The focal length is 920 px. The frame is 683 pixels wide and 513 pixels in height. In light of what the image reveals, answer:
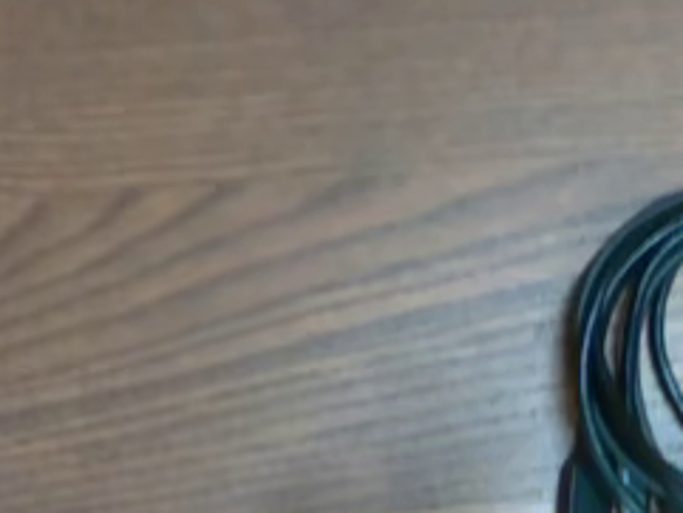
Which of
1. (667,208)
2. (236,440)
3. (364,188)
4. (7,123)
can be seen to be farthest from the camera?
(7,123)

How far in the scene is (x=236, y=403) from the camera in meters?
0.317

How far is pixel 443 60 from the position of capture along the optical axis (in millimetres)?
344

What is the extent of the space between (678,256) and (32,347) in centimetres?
22.0

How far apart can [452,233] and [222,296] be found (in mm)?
82

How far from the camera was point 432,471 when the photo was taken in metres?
0.300

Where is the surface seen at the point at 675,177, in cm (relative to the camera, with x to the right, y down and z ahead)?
(11.9, -2.9, 31.8)

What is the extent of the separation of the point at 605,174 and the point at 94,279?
183 millimetres

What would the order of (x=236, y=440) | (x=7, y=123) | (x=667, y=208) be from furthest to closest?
(x=7, y=123) > (x=236, y=440) > (x=667, y=208)

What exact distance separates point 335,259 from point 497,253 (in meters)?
0.056

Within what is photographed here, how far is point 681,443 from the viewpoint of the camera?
29.0 centimetres

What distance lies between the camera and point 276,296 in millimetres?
326

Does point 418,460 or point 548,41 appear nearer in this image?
point 418,460

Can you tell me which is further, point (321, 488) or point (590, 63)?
point (590, 63)

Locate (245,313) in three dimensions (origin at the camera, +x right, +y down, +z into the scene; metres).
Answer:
(-0.032, 0.020, 0.326)

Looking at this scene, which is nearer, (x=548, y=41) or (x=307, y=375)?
(x=307, y=375)

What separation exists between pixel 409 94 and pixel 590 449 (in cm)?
14.5

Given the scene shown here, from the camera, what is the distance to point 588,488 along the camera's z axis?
0.286 m

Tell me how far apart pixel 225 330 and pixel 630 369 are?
13.8 centimetres

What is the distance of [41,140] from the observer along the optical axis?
0.357 metres

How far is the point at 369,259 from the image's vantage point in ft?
1.068

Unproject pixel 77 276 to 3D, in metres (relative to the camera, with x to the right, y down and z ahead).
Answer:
(-0.090, 0.008, 0.339)

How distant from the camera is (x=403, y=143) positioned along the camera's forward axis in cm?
33.7
